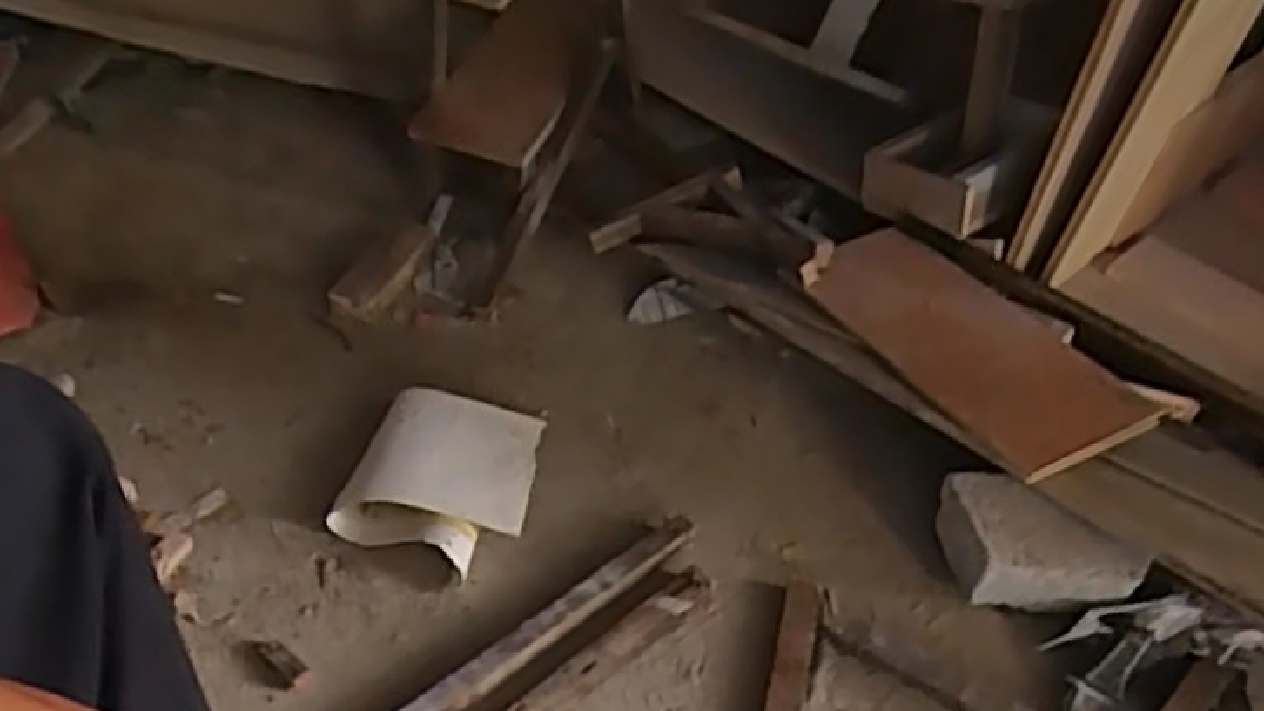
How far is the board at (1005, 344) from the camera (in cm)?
116.3
